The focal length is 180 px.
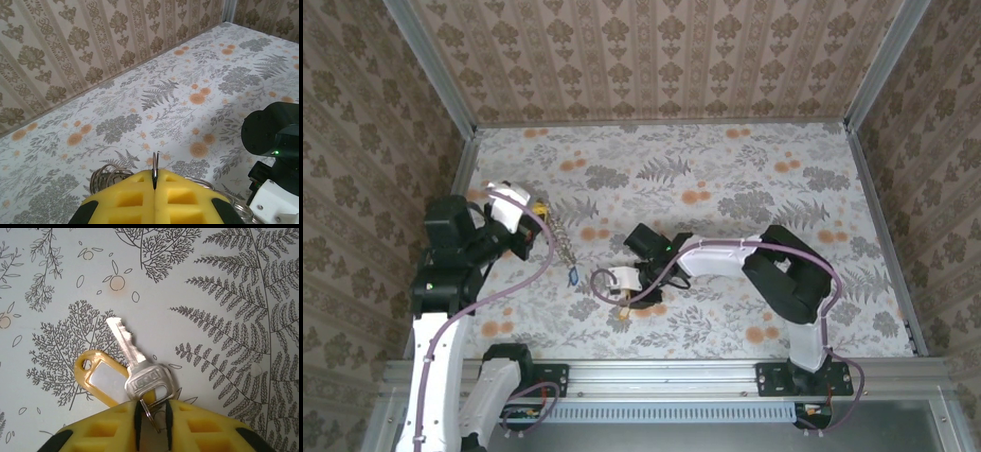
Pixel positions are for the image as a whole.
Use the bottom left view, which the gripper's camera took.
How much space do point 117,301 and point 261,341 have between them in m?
0.082

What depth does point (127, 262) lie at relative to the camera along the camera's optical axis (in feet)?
0.348

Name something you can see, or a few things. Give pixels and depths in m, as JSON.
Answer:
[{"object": "yellow tag", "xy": [99, 378], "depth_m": 0.100}, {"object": "silver key", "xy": [138, 365], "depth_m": 0.099}]

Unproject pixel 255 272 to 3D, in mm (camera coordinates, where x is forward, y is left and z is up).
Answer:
(99, -57, 37)

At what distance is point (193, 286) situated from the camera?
0.333 feet

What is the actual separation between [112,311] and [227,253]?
0.073 m

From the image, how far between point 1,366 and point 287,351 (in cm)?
15.9

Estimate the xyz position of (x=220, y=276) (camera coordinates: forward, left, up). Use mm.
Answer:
(101, -39, 35)

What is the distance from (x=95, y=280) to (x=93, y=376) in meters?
0.055

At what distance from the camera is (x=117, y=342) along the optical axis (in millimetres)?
101

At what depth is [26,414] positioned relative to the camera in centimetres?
10.2

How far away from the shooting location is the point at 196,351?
9.7 centimetres

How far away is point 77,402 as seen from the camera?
0.328ft

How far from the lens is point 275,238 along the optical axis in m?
0.100

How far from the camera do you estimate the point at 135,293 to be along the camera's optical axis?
0.104 metres
